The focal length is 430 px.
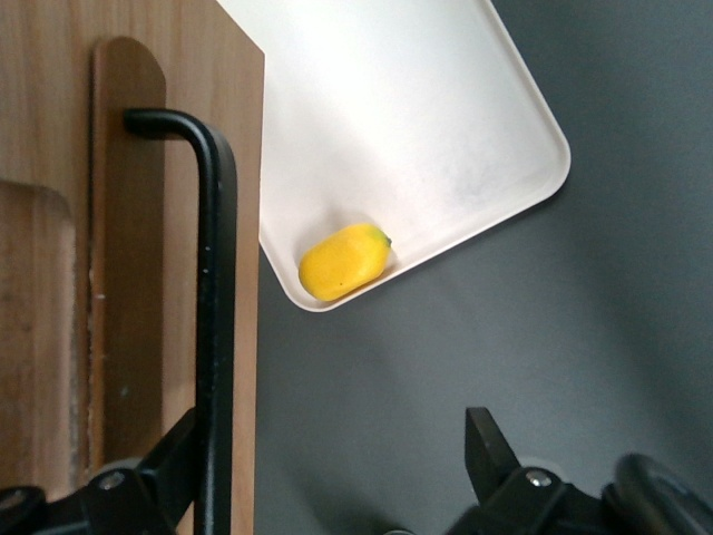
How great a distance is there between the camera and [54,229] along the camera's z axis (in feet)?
0.389

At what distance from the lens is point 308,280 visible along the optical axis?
1.166 feet

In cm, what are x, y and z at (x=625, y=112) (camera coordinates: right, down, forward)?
(20.6, -12.2, 33.1)

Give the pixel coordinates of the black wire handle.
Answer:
(214, 313)

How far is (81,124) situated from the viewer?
0.122 meters

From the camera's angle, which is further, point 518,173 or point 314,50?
point 314,50

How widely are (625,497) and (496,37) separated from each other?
35.3cm

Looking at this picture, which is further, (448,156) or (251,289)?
(448,156)

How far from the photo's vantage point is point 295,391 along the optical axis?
0.409m

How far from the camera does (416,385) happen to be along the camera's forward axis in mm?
384

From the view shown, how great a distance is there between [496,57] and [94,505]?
14.88 inches

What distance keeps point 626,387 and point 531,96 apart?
0.814ft

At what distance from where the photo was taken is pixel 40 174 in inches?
4.37

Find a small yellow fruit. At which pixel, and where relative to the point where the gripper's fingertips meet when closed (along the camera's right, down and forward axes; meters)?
(343,262), offset (-0.005, -0.058, 0.188)

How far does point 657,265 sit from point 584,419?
13.8 centimetres

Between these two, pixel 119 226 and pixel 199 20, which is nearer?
pixel 119 226

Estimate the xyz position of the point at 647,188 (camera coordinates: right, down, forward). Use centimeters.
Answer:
(22.3, -6.2, 33.2)

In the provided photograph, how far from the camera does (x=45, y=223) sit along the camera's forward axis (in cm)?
11.7

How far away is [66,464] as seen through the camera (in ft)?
0.396
